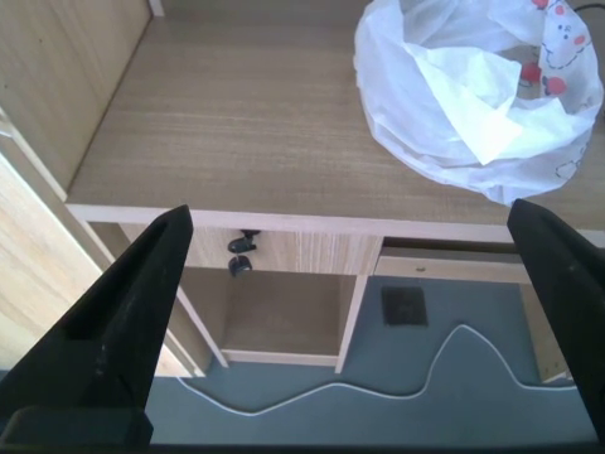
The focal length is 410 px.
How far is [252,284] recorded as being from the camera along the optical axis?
38.30 inches

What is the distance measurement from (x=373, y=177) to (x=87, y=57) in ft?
1.039

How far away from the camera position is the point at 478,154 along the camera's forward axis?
36.8 centimetres

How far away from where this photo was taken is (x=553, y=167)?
0.398 metres

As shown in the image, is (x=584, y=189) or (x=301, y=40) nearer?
(x=584, y=189)

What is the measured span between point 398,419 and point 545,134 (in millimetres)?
779

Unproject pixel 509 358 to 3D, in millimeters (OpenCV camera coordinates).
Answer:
(518, 329, 1008)

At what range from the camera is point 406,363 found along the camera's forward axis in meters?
0.998

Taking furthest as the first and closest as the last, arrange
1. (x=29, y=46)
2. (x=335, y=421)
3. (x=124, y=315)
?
(x=335, y=421), (x=29, y=46), (x=124, y=315)

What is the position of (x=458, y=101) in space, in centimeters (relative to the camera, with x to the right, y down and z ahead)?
(13.4, -10.8, 35.4)

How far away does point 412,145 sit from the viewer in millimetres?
388

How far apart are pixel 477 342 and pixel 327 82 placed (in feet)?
2.685

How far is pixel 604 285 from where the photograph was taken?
90 millimetres

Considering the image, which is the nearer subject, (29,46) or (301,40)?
(29,46)

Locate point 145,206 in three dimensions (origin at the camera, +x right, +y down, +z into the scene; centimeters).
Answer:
(-14.7, -1.9, 39.0)

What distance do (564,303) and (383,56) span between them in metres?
0.335

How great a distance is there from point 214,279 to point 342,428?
1.485 ft

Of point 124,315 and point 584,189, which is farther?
point 584,189

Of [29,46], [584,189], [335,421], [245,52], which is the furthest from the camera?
[335,421]

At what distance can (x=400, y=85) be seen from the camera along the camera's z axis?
375 millimetres

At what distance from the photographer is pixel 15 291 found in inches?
21.56

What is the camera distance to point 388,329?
1.044 metres

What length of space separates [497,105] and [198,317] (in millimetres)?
566
